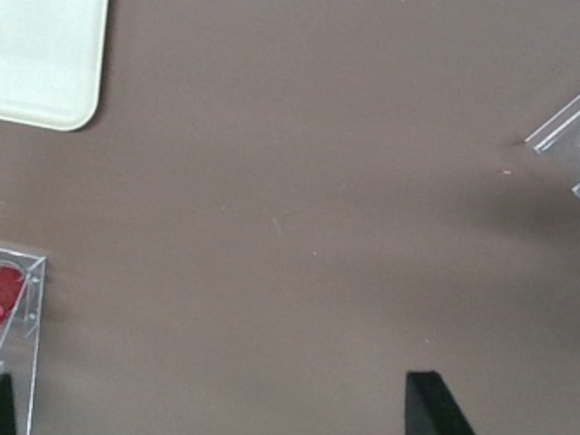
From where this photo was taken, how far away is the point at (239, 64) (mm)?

582 mm

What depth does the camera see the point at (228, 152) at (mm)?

609 mm

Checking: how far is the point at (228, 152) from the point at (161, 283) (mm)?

146 mm

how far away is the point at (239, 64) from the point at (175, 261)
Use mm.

196 mm

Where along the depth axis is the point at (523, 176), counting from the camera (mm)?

607 mm

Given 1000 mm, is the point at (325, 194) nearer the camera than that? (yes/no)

Yes

